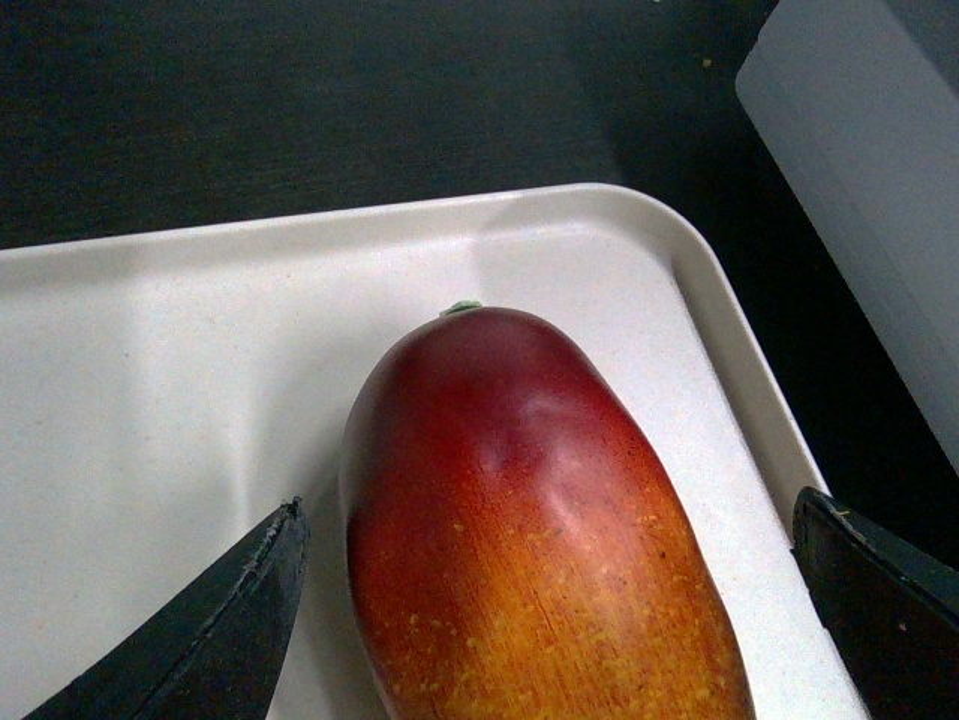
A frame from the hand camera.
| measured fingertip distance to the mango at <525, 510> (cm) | 1.2 |
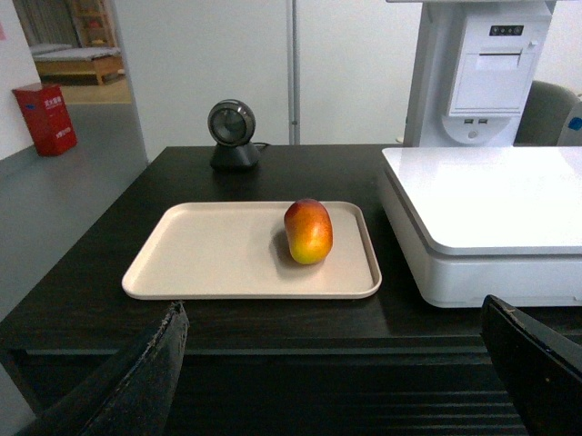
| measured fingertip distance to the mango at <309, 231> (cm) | 34.2 |
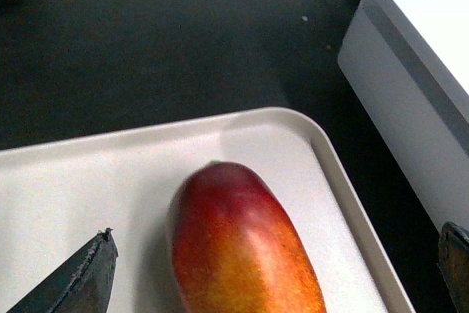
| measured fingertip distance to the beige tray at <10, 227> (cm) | 18.3 |
